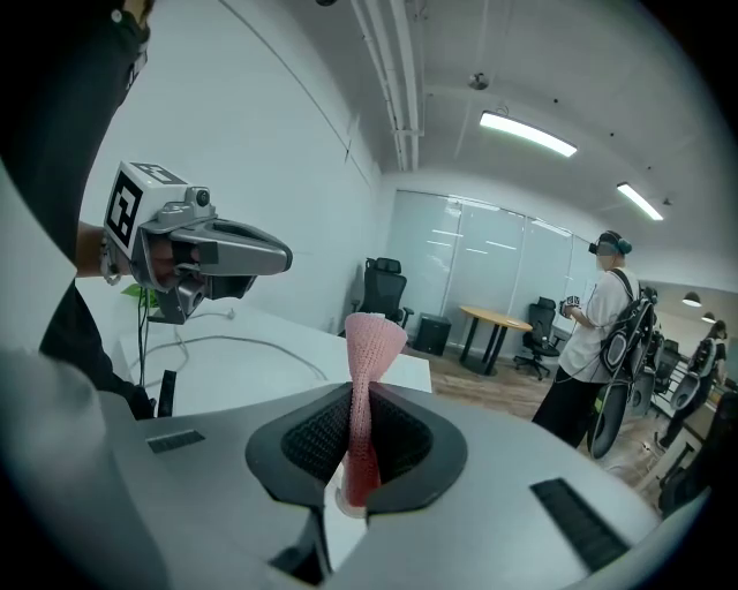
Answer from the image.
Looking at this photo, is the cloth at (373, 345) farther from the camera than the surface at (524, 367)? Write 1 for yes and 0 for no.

0

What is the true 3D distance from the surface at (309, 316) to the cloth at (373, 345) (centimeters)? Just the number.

144.9

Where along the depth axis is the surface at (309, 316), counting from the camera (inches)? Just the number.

57.6

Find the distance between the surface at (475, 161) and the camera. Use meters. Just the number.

2.212

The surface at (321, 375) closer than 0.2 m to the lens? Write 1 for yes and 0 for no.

0

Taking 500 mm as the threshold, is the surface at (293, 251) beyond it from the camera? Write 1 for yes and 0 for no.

1

